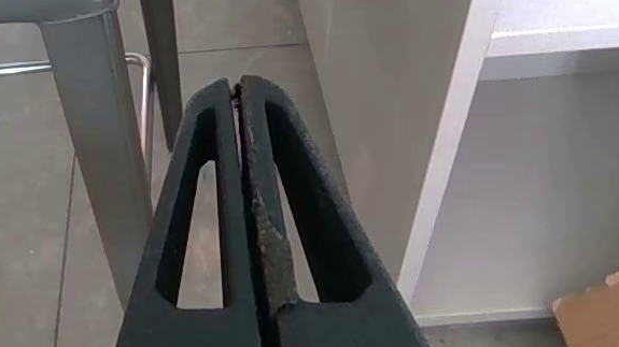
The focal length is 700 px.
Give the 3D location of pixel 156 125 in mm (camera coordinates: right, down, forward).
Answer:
(-233, -74, 1028)

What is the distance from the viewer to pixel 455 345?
2.723ft

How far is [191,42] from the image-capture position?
1.169 m

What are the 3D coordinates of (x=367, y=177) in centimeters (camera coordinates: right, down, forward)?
(5.5, 0.3, 72.7)

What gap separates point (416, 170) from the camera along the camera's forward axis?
561mm

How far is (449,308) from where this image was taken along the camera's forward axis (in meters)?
0.702

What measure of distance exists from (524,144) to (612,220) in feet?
0.401

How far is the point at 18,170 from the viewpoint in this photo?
0.948m

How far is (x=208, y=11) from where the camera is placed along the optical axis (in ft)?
4.017

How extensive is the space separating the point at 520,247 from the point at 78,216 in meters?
0.544

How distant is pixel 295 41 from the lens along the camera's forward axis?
3.861 feet

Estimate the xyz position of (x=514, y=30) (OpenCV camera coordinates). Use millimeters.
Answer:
(122, -88, 442)

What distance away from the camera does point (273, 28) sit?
3.927ft

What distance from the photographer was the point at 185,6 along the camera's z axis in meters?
1.234

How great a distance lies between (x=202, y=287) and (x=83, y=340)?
15.8 cm
